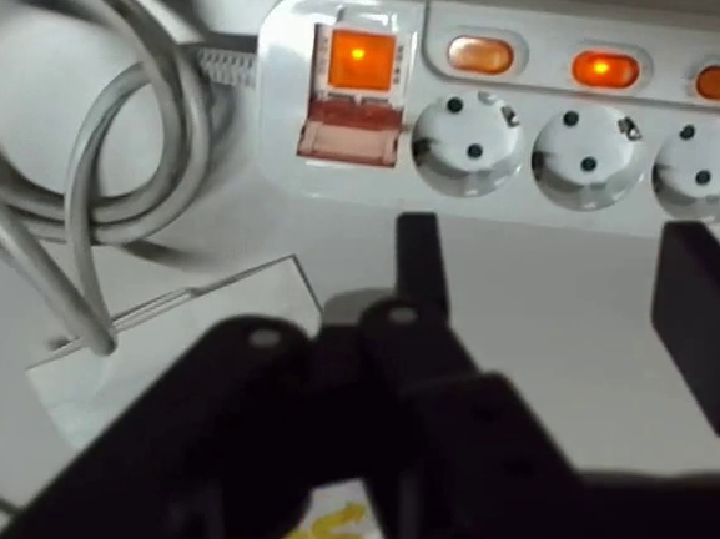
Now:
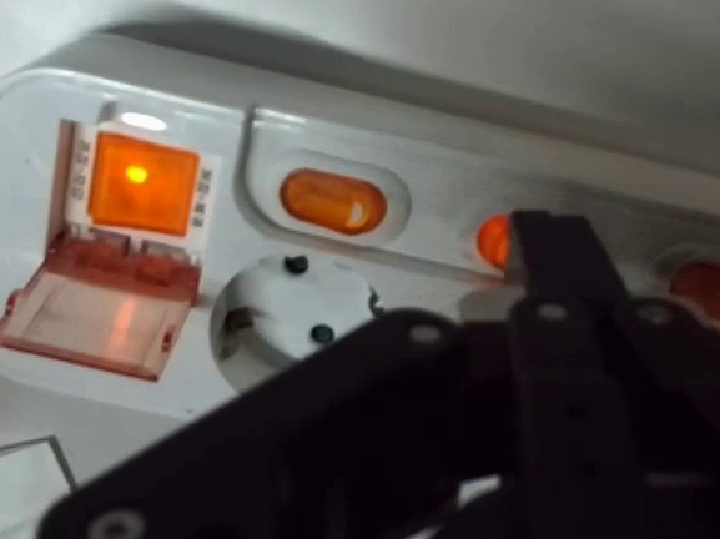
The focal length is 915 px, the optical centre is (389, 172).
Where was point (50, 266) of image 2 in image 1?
[311, 117]
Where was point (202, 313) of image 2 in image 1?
[406, 136]
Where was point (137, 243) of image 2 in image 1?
[359, 99]
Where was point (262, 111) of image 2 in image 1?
[434, 4]
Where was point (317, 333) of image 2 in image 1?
[471, 151]
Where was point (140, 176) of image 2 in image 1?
[360, 55]
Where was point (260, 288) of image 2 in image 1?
[433, 123]
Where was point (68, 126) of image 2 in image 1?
[317, 27]
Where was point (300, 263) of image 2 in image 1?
[457, 104]
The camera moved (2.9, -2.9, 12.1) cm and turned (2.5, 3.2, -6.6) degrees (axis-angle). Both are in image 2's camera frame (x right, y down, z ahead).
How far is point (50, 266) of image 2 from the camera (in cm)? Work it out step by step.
Same point in image 1: (311, 117)
Lens distortion: small
Corrected for the turn = (311, 117) rotated by (-2.5, -3.2, 6.6) degrees = (264, 145)
Disparity in x = 264 − 50 = 214 px
Pixels from centre = 264 − 389 = -125 px
Depth = (focal length × move right − pixels from centre × move ahead) ÷ disparity = (915 × 2.9 − (-125) × 12.1) ÷ 214 = (2653.5 − (-1512.5)) ÷ 214 = 4166 ÷ 214 = 19.5 cm
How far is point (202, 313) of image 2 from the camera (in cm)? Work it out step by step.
Same point in image 1: (406, 136)
Lens distortion: small
Corrected for the turn = (406, 136) rotated by (-2.5, -3.2, 6.6) degrees = (357, 175)
Disparity in x = 357 − 202 = 155 px
Pixels from centre = 357 − 389 = -32 px
Depth = (focal length × move right − pixels from centre × move ahead) ÷ disparity = (915 × 2.9 − (-32) × 12.1) ÷ 155 = (2653.5 − (-387.2)) ÷ 155 = 3040.7 ÷ 155 = 19.6 cm
